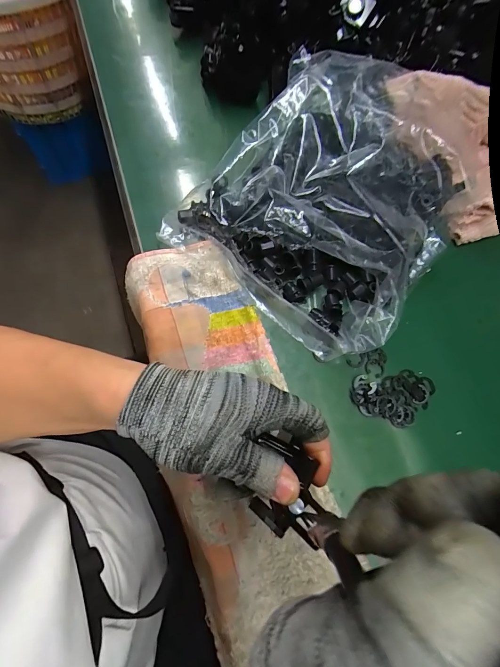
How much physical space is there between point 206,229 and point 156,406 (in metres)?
0.215

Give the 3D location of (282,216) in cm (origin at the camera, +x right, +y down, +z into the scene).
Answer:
(3.0, -10.9, 30.0)

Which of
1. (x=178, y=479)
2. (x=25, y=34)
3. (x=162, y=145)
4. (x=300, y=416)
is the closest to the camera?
(x=300, y=416)

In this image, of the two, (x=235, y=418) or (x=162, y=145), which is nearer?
(x=235, y=418)

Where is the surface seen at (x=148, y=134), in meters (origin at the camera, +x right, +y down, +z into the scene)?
(-0.127, -0.250, 0.404)

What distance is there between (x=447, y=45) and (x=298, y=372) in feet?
1.493

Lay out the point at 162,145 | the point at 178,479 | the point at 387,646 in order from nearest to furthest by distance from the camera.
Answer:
the point at 387,646, the point at 178,479, the point at 162,145

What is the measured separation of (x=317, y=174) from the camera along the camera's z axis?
325 mm

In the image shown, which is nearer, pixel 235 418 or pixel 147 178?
pixel 235 418

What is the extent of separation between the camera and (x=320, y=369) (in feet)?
1.061

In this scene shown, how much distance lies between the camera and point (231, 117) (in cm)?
42.5

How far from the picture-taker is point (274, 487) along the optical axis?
201mm

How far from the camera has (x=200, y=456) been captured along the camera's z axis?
0.190 m

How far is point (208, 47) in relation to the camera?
40.4 centimetres

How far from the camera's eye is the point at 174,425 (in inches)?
7.46

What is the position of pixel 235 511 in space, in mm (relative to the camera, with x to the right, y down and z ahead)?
(-13, 150, 271)

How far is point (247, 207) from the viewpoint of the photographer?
0.319 metres

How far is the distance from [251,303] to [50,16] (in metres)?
0.943

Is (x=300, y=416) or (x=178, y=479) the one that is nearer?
(x=300, y=416)

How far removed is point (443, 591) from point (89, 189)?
151.0cm

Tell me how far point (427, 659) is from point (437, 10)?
24.72 inches

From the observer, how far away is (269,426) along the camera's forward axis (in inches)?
8.22

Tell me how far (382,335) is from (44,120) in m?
1.128
